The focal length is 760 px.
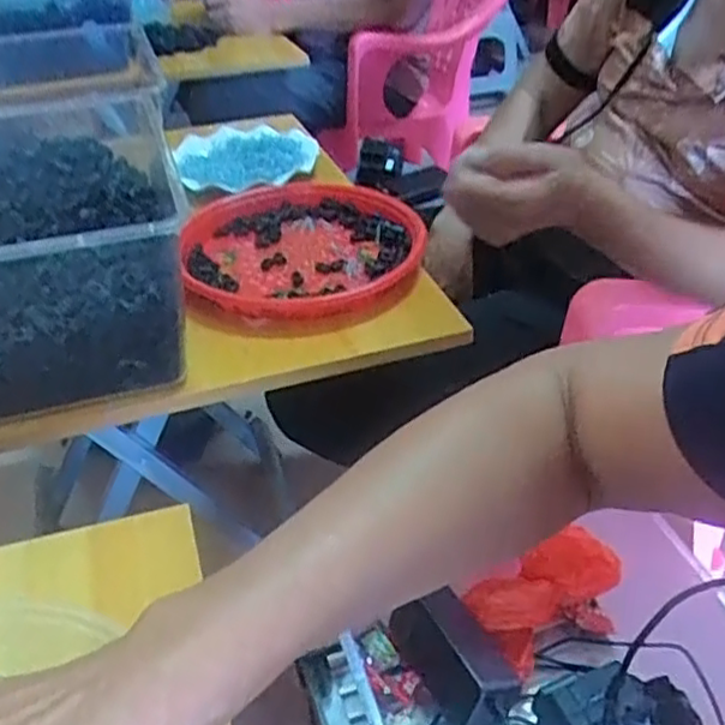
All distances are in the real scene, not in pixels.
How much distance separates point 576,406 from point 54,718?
23.4 cm

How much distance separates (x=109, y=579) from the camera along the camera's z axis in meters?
0.417

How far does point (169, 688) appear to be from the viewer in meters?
0.250

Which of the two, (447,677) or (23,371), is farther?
(447,677)

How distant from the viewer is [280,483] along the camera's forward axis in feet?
3.767

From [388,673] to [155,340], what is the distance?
365 millimetres

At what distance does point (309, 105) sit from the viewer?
5.698 ft

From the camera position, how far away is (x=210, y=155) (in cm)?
94.6

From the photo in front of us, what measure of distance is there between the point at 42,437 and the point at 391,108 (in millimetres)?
1528

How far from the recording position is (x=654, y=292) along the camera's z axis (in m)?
0.649

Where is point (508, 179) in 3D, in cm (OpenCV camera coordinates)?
(10.2, -12.8, 53.3)

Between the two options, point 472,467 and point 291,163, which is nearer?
point 472,467

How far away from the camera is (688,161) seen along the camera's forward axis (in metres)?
0.707

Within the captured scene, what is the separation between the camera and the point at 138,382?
1.884 feet

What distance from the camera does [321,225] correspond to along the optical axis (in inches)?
31.40

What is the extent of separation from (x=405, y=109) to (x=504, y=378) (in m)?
1.658

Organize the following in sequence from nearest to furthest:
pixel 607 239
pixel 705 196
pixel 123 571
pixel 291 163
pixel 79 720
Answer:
pixel 79 720
pixel 123 571
pixel 607 239
pixel 705 196
pixel 291 163

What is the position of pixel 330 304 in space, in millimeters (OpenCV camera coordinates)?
(-27, -50, 653)

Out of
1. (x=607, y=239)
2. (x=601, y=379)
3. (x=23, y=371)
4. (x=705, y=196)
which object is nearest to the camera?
(x=601, y=379)

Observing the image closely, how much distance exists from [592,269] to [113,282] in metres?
0.457

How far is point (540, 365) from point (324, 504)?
127 mm

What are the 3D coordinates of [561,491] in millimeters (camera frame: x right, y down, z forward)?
(87, 57, 335)

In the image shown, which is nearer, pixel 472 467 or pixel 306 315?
pixel 472 467
